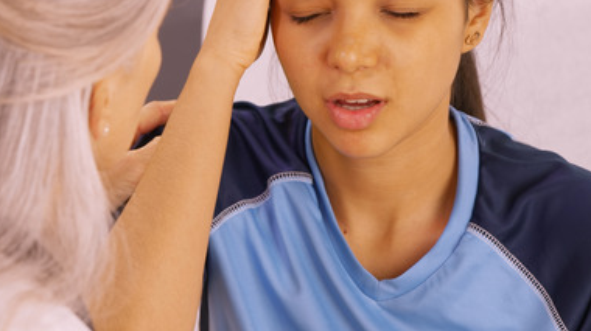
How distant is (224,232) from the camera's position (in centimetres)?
100

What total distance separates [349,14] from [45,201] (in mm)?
367

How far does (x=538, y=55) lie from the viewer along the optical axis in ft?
4.39

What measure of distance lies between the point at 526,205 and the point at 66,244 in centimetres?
45

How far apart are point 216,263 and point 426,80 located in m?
0.26

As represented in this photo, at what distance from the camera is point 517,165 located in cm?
97

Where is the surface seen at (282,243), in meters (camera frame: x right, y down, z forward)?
(-0.01, 0.07, 0.99)

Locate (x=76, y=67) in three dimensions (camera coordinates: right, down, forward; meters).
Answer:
(-0.13, -0.06, 0.63)

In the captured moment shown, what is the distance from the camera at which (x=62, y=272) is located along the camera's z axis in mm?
619

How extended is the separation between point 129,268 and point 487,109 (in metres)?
0.66

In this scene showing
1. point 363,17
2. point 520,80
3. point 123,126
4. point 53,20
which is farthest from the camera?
point 520,80

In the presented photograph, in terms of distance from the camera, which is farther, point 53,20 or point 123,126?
point 123,126

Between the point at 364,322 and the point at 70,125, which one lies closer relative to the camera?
the point at 70,125

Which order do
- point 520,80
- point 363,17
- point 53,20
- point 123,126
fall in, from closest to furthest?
point 53,20, point 123,126, point 363,17, point 520,80

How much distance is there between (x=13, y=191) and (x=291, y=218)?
431mm

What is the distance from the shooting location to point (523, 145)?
1.03m

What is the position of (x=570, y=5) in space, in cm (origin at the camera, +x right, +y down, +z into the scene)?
(33, -20, 132)

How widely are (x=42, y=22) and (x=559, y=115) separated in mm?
868

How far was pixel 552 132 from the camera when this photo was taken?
4.40 feet

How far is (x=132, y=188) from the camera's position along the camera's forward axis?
1.01 metres

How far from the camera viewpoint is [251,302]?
0.97 metres

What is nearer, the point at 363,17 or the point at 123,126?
the point at 123,126

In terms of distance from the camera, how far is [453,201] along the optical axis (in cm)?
99
